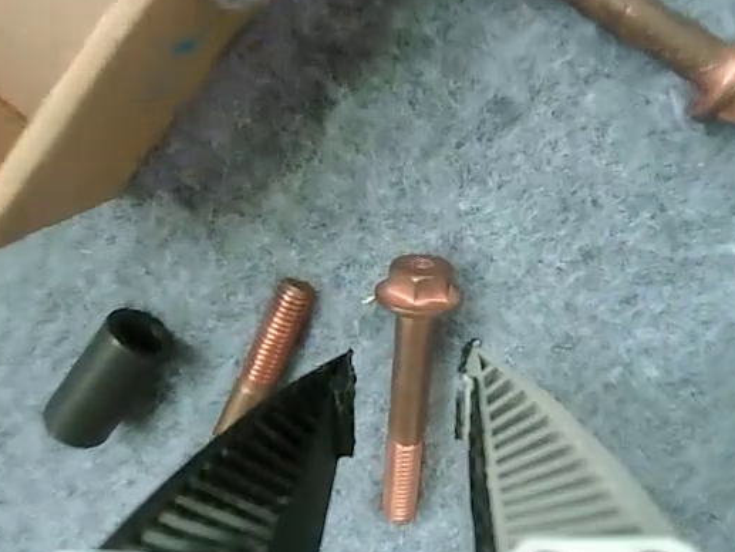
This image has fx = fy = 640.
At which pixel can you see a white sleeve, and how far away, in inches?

not in this picture

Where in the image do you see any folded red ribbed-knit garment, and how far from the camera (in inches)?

no folded red ribbed-knit garment in this image

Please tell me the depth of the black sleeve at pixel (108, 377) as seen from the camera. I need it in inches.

approx. 6.2 in

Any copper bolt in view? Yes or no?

yes

